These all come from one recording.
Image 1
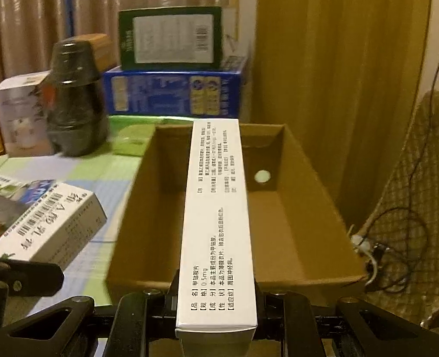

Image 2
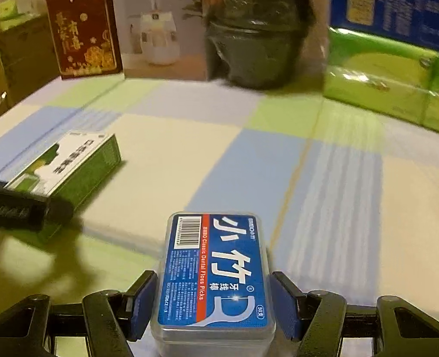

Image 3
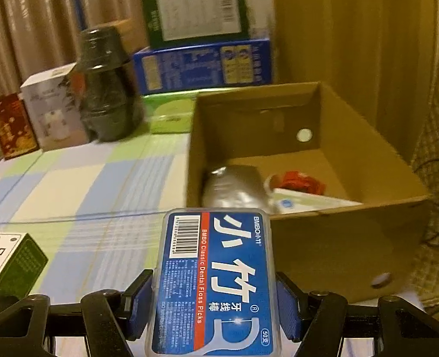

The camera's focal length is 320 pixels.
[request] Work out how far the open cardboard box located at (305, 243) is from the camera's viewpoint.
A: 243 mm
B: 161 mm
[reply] A
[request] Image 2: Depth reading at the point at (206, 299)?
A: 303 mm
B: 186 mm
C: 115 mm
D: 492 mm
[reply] C
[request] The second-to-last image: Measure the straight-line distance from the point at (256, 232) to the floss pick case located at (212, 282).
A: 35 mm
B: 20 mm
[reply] A
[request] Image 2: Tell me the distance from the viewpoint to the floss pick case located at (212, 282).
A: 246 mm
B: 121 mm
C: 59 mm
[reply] B
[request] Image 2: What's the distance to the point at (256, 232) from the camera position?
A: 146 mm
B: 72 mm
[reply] A
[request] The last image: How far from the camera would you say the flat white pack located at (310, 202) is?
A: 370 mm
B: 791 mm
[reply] A
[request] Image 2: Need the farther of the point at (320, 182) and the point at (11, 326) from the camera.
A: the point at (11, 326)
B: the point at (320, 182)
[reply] B
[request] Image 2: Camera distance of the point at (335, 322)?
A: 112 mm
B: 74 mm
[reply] B
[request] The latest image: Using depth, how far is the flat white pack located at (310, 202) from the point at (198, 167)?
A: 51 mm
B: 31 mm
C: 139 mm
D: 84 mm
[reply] C
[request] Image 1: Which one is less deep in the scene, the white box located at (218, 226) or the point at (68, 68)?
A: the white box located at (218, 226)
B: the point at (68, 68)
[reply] A
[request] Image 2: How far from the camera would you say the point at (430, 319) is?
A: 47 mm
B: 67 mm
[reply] B
